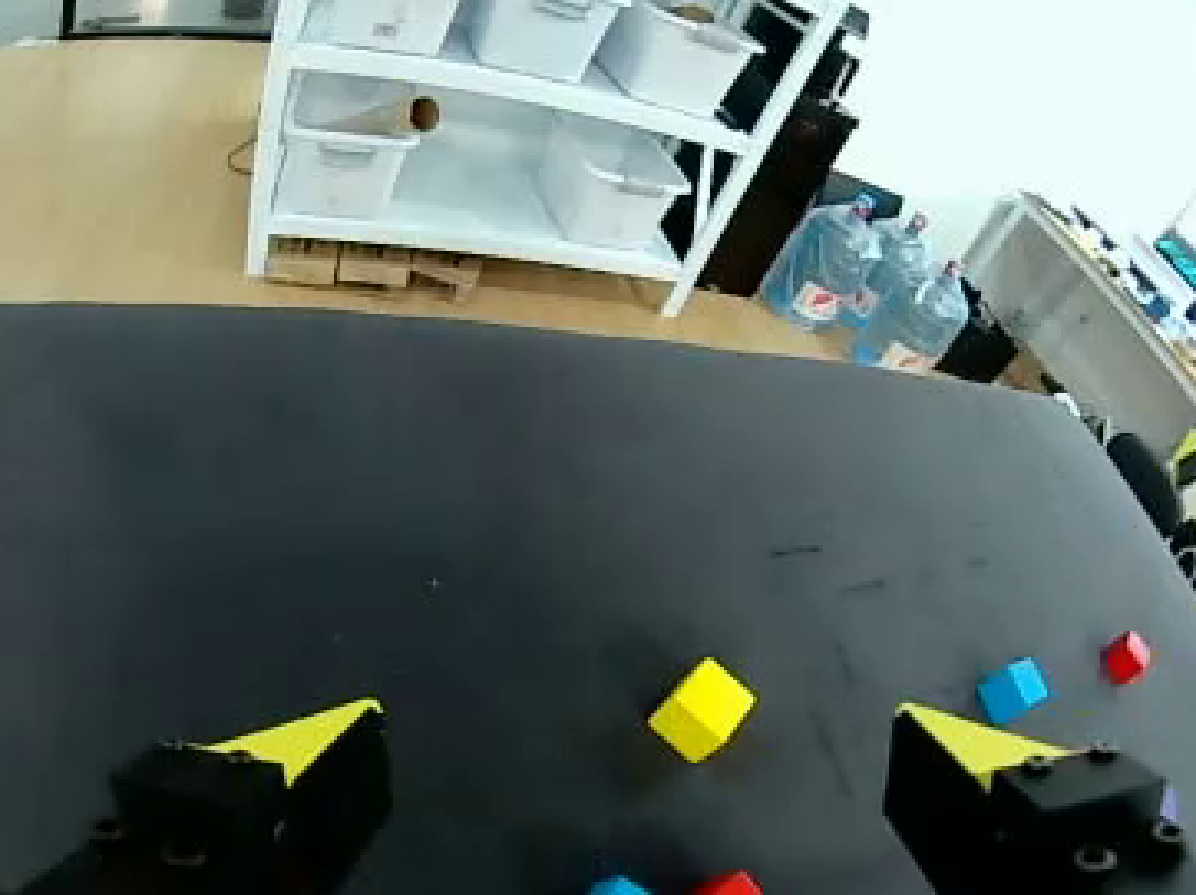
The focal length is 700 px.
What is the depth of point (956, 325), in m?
1.986
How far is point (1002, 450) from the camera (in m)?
0.641
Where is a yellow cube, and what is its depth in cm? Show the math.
Pixel: (711, 701)
Endpoints: (674, 744), (734, 677)
Apparent size = √((734 - 674)² + (744 - 677)²) = 90 px
Physical size ≈ 4.0 cm
Depth = focal length · physical size / apparent size = 700 · 4.0 / 90 = 31.1 cm
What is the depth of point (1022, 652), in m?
0.443
